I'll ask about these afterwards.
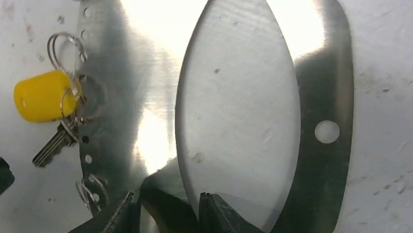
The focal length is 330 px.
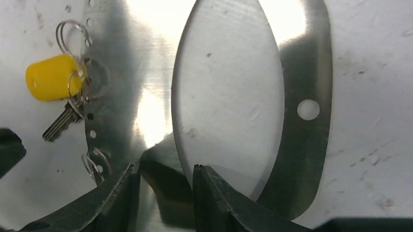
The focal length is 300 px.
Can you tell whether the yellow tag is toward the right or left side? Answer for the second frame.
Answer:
left
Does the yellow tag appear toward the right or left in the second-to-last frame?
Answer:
left
